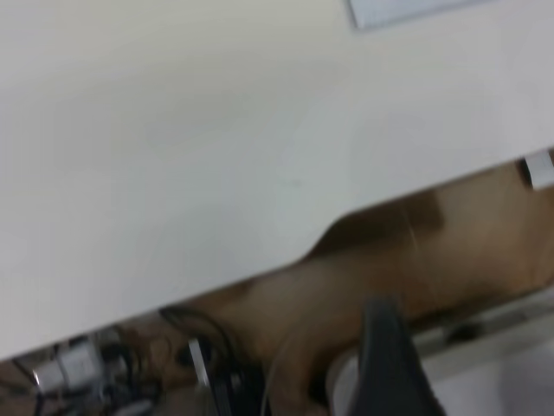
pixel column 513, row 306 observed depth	100 centimetres
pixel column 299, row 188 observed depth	44 centimetres
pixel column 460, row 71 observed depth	46 centimetres
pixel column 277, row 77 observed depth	45 centimetres
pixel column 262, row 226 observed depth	44 centimetres
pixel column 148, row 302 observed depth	43 centimetres
